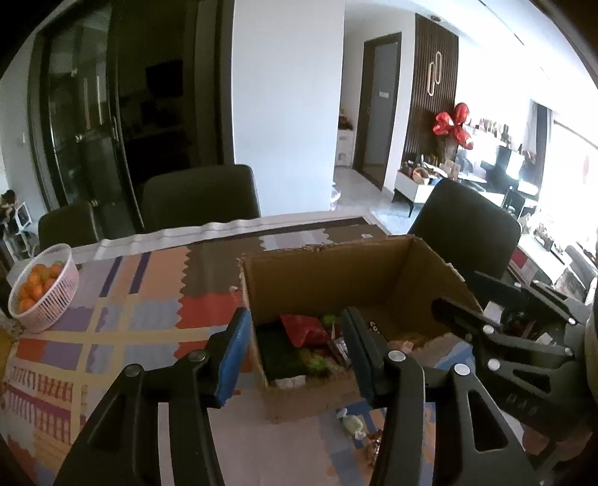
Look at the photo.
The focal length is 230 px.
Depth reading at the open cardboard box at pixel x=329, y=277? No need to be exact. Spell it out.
Twenty-eight centimetres.
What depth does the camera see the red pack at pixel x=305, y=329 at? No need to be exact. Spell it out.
Twenty-eight centimetres.
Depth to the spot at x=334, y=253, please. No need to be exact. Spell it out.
Twenty-six centimetres.
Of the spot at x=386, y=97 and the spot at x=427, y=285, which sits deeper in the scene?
The spot at x=386, y=97.
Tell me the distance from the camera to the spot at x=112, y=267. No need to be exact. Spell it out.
Forty-two centimetres.
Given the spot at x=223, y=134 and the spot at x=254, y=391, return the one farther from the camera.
The spot at x=223, y=134.
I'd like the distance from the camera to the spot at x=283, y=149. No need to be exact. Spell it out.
One hundred twenty-two centimetres.
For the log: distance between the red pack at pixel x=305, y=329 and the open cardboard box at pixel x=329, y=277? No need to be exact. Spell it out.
Seven centimetres.
